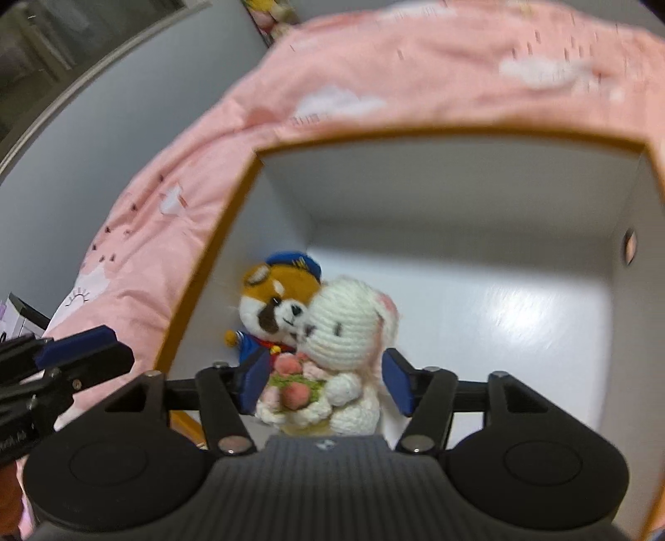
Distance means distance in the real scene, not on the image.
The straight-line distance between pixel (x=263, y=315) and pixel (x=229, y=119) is 356 mm.
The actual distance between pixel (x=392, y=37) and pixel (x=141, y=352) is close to 521 mm.
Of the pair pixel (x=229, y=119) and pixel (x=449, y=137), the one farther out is pixel (x=229, y=119).
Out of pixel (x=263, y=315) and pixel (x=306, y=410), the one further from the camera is pixel (x=263, y=315).
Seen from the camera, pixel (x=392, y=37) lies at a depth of 359 mm.
